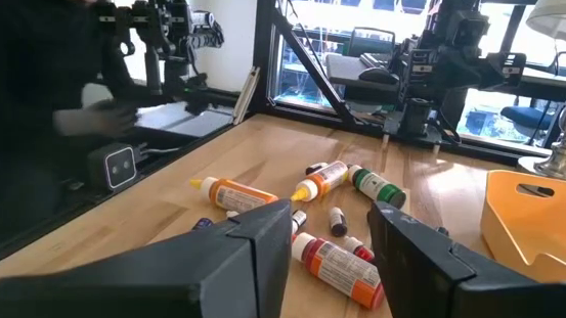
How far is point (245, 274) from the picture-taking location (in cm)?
6.3

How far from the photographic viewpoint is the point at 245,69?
0.84 metres

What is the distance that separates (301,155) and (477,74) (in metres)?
0.30

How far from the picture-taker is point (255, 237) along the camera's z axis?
2.79 inches

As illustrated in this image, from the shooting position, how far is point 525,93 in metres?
0.97

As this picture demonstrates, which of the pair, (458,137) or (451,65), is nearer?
(451,65)

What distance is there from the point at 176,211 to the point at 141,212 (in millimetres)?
39

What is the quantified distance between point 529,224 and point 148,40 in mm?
690

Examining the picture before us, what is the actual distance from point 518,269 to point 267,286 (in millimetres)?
340

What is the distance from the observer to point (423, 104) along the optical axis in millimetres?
666

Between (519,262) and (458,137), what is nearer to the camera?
(519,262)

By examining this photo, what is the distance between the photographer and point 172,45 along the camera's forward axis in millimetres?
669

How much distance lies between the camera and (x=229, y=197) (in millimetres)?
401

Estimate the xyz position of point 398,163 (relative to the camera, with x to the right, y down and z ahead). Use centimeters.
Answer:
(21.5, 0.8, 60.6)

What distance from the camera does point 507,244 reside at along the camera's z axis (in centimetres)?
33.4

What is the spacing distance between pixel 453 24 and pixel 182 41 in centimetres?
50.8

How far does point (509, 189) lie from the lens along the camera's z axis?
41.7 centimetres

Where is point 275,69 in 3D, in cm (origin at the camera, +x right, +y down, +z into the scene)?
(-1.6, -21.1, 77.9)

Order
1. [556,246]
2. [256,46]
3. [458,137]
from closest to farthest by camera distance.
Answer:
[556,246] → [458,137] → [256,46]

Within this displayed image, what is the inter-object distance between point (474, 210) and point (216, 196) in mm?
372

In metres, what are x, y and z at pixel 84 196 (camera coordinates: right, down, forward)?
(-0.239, 0.046, 0.413)

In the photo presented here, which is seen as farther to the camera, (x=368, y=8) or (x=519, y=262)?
(x=368, y=8)

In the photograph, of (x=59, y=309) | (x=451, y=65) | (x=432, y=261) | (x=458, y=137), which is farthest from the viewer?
(x=458, y=137)
